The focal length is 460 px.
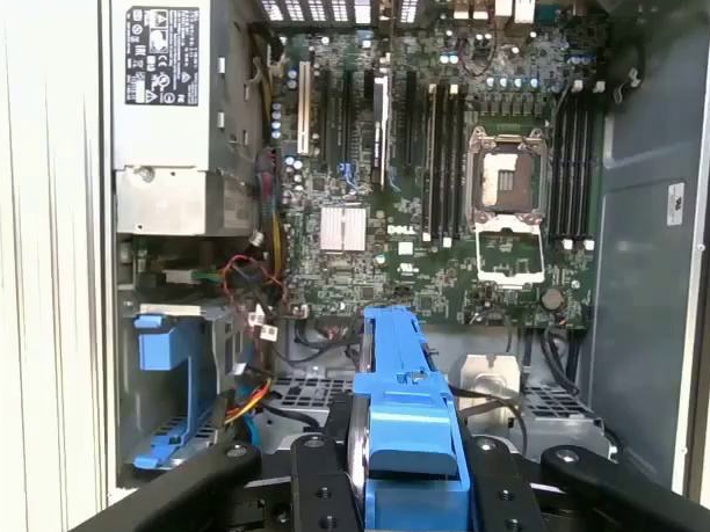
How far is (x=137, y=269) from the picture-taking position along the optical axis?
34.3 centimetres

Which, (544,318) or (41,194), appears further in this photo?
(544,318)

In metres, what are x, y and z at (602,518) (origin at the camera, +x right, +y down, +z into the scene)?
(0.050, 0.051, 0.090)

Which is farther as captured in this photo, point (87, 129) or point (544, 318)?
point (544, 318)

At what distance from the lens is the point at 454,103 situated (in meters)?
0.44

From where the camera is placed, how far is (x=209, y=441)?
365 millimetres

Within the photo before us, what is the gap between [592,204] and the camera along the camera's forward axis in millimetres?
444

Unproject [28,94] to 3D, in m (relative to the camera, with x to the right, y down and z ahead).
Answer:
(-0.222, -0.116, 0.308)

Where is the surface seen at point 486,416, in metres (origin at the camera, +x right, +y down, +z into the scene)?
(0.110, 0.126, 0.375)

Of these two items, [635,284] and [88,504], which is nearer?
[88,504]

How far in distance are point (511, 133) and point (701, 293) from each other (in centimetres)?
21.9

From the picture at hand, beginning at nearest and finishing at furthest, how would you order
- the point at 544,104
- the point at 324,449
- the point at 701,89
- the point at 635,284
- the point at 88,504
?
the point at 324,449
the point at 701,89
the point at 88,504
the point at 635,284
the point at 544,104

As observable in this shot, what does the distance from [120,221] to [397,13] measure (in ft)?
0.97

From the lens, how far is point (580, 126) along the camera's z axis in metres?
0.44

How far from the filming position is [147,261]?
0.35 m

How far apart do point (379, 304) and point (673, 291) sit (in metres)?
0.24

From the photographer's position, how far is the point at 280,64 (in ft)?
1.44

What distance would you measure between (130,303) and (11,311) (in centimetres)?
8.0

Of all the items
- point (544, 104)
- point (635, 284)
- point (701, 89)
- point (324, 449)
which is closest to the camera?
point (324, 449)

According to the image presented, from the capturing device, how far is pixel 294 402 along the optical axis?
0.41 m

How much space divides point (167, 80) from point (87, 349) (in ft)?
0.64

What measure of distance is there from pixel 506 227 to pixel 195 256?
0.982 feet

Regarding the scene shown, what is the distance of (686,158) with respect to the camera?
1.036 feet
